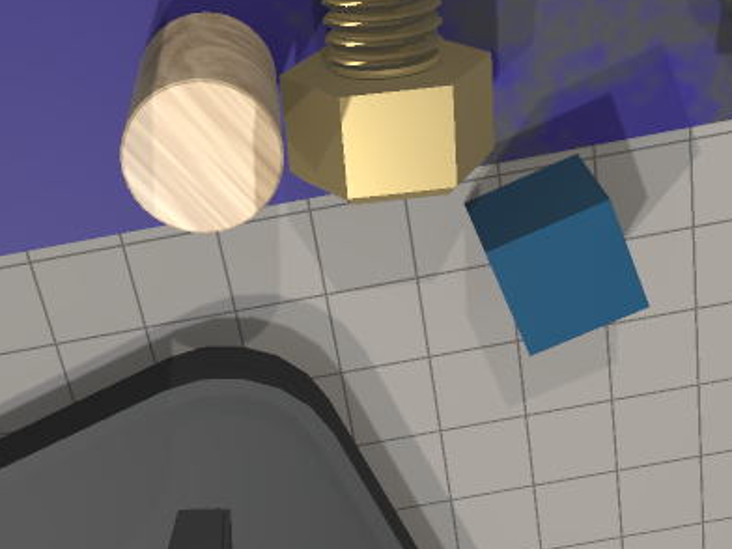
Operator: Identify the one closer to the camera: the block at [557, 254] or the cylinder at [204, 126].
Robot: the cylinder
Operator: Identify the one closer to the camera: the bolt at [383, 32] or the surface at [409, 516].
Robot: the bolt at [383, 32]
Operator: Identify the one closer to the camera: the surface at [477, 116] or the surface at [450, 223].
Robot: the surface at [477, 116]
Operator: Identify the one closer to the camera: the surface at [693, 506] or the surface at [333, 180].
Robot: the surface at [333, 180]
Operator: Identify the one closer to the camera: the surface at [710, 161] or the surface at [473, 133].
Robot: the surface at [473, 133]
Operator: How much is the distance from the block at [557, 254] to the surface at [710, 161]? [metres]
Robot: about 0.042 m
